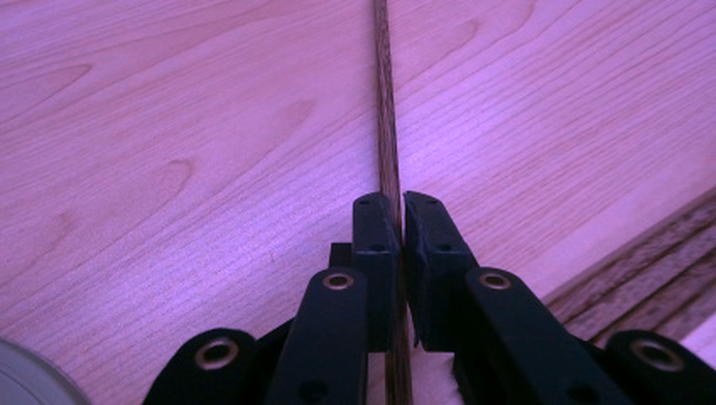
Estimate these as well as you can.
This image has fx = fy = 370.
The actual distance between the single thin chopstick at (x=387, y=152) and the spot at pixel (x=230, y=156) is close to 6 cm.
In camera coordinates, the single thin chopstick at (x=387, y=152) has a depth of 13 cm.
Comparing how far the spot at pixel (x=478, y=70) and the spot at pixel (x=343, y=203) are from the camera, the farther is the spot at pixel (x=478, y=70).
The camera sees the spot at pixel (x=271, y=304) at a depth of 11 cm.
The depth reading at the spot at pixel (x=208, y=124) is 14 cm.
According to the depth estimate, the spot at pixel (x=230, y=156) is 13 cm from the camera.
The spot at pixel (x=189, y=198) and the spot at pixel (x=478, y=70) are 12 cm apart.
